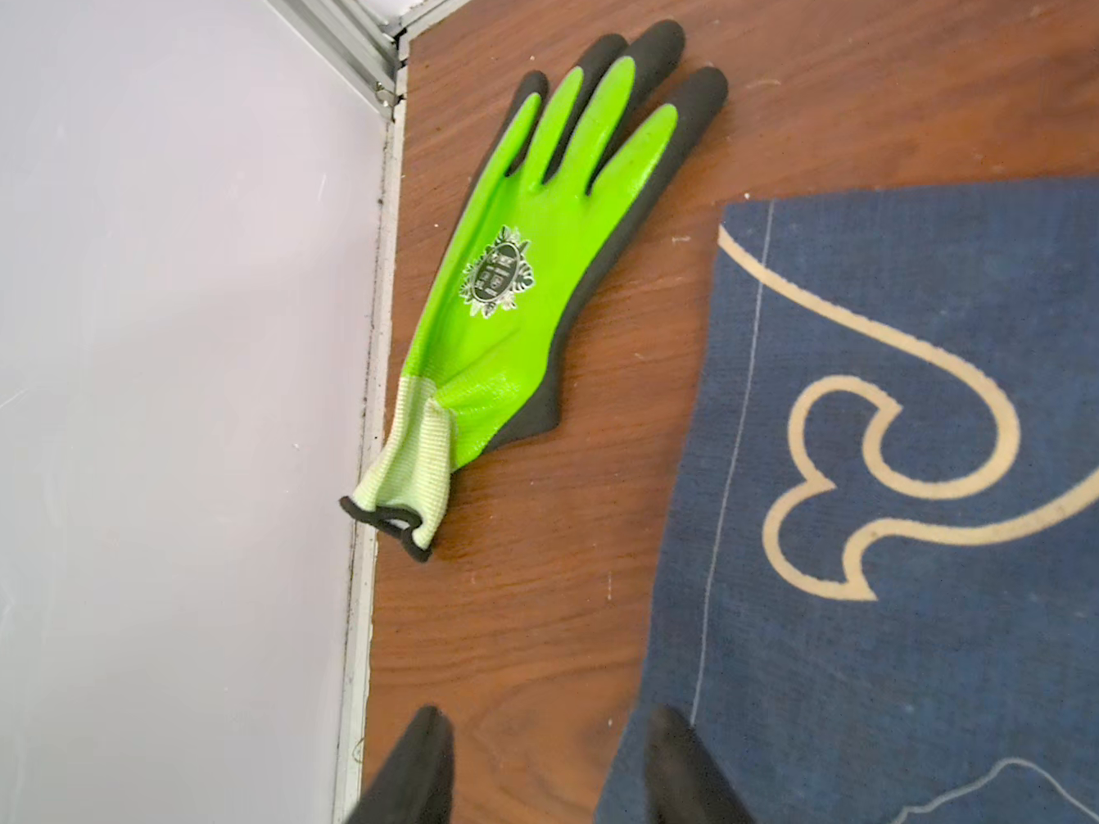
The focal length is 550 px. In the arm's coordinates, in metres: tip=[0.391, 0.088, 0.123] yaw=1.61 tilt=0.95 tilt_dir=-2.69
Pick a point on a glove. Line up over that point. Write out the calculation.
Glove: pixel (563, 196)
Where the gripper would land: (696, 653)
Error right in the picture ≈ -0.031 m
Error up in the picture ≈ 0.167 m
Picture right, in the arm's axes = (cos(yaw), sin(yaw)) = (cos(1.61), sin(1.61)) = (-0.039, 0.999)
Picture up, in the arm's axes = (-sin(yaw), cos(yaw)) = (-0.999, -0.039)
Move = error right × picture right + error up × picture up = -0.031 × (-0.039, 0.999) + 0.167 × (-0.999, -0.039) = (-0.166, -0.037) m
New position = tip + move = (0.391, 0.088) + (-0.166, -0.037) = (0.225, 0.051) m
Distance to move = √((-0.166)² + (-0.037)²) = 0.170 m
Lined up to begin with (within 0.02 m)? 0.170 ≥ 0.02, so no
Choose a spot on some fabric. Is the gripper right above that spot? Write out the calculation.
Fabric: pixel (994, 646)
Where the gripper would land: (696, 653)
Error right in the picture ≈ 0.080 m
Error up in the picture ≈ 0.003 m
Picture right, in the arm's axes = (cos(yaw), sin(yaw)) = (cos(1.61), sin(1.61)) = (-0.039, 0.999)
Picture up, in the arm's axes = (-sin(yaw), cos(yaw)) = (-0.999, -0.039)
Move = error right × picture right + error up × picture up = 0.080 × (-0.039, 0.999) + 0.003 × (-0.999, -0.039) = (-0.006, 0.080) m
New position = tip + move = (0.391, 0.088) + (-0.006, 0.080) = (0.385, 0.168) m
Distance to move = √((-0.006)² + 0.080²) = 0.080 m
Lined up (within 0.02 m)? 0.080 ≥ 0.02, so no
